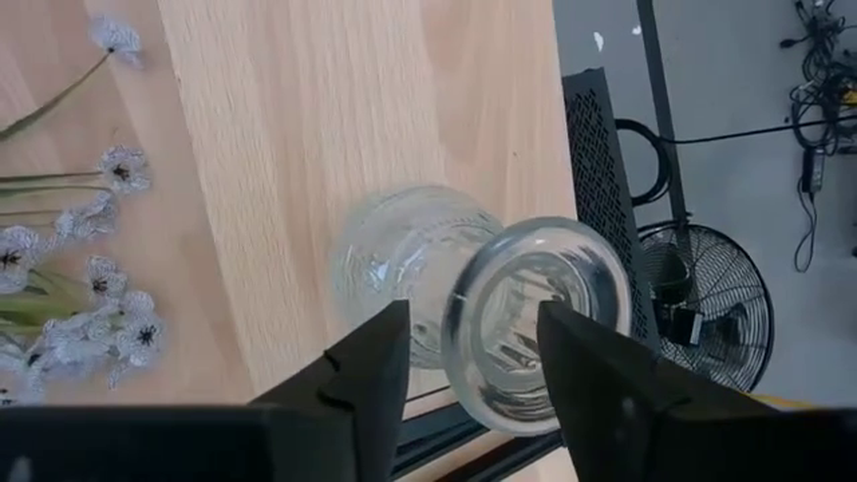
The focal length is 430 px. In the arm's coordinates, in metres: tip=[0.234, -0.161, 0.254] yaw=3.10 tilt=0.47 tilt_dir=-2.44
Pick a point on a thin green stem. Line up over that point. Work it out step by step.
Thin green stem: pixel (36, 114)
Spot straight below the gripper: (368, 269)
Error right in the picture ≈ -0.190 m
Error up in the picture ≈ 0.095 m
Picture right, in the arm's axes = (cos(yaw), sin(yaw)) = (cos(3.10), sin(3.10)) = (-0.999, 0.042)
Picture up, in the arm's axes = (-sin(yaw), cos(yaw)) = (-0.042, -0.999)
Move = error right × picture right + error up × picture up = -0.190 × (-0.999, 0.042) + 0.095 × (-0.042, -0.999) = (0.186, -0.103) m
New position = tip + move = (0.234, -0.161) + (0.186, -0.103) = (0.420, -0.264) m
Distance to move = √(0.186² + (-0.103)²) = 0.213 m
Already lined up (within 0.02 m)? 0.213 ≥ 0.02, so no
